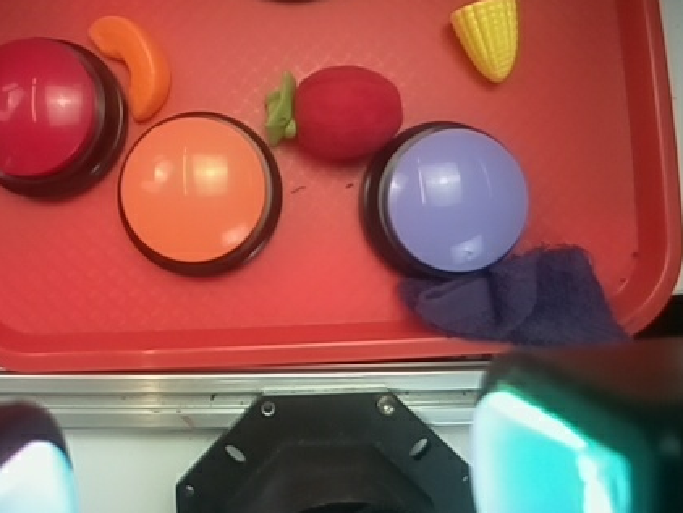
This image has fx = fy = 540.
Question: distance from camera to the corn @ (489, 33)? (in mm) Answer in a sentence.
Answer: The distance from the camera to the corn @ (489, 33) is 277 millimeters.

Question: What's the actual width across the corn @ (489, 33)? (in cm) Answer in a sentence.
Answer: A gripper closing on the corn @ (489, 33) needs an opening of about 3.0 centimeters.

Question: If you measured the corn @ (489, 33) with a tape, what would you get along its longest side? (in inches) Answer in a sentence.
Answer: The longest visible dimension of the corn @ (489, 33) is 1.7 inches.

